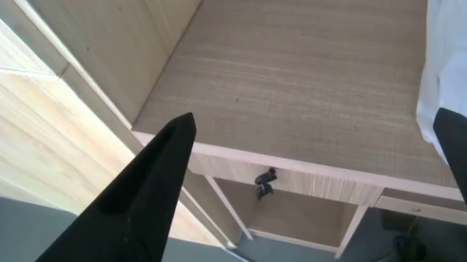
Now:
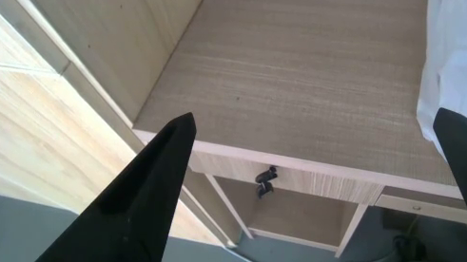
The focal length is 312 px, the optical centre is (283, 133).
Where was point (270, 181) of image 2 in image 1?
[269, 183]
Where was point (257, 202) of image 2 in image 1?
[256, 204]
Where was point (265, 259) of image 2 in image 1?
[265, 260]
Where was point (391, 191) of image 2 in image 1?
[391, 193]
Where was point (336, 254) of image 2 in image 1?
[336, 255]
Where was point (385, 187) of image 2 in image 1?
[385, 189]
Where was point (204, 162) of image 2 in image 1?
[204, 164]
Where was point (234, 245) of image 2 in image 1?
[234, 246]
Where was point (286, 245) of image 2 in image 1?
[286, 246]
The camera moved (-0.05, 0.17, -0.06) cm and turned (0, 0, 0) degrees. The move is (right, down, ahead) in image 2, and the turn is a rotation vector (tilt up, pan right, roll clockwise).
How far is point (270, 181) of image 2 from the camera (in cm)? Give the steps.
In image 1: (269, 183)
Lens distortion: small
With the camera's turn undone = (269, 183) rotated by (0, 0, 0) degrees = (269, 183)
Shift in y = 183 − 181 = 2 px, too small to triangulate
Estimated depth ≈ 40.1 cm
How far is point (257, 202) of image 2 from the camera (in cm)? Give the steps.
In image 1: (256, 204)
Lens distortion: small
With the camera's turn undone = (256, 204) rotated by (0, 0, 0) degrees = (256, 204)
Shift in y = 204 − 202 = 2 px, too small to triangulate
Estimated depth ≈ 86.3 cm
